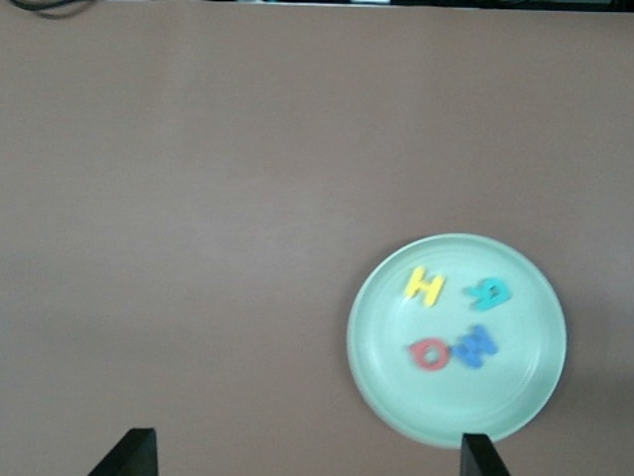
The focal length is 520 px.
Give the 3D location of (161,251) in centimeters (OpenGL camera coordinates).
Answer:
(-16.6, -1.5, -56.2)

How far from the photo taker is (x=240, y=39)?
56.3cm

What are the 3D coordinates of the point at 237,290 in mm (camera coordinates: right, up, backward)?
(-82, -55, -544)

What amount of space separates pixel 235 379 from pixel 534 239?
334 mm

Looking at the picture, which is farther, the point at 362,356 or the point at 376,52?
the point at 376,52

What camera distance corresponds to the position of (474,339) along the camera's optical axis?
0.49 metres

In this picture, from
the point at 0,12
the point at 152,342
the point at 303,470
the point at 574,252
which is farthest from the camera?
the point at 0,12

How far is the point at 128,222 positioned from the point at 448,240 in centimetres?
34.1

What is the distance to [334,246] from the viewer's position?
0.53 m

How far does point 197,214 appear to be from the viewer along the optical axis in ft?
1.83

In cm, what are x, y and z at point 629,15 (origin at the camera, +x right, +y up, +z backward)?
(30.1, 21.4, -48.9)

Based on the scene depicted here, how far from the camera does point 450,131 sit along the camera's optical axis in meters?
0.51

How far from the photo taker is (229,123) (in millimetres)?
558

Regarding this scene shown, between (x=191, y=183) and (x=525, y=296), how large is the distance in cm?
36.0

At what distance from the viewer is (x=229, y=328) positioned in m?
0.54

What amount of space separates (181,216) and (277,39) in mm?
213

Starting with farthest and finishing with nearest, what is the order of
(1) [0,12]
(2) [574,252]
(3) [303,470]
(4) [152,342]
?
(1) [0,12], (4) [152,342], (3) [303,470], (2) [574,252]

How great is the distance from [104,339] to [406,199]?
14.10 inches

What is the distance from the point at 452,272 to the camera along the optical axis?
1.633 ft

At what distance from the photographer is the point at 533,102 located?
1.641 feet

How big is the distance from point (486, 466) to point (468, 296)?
15.14 inches
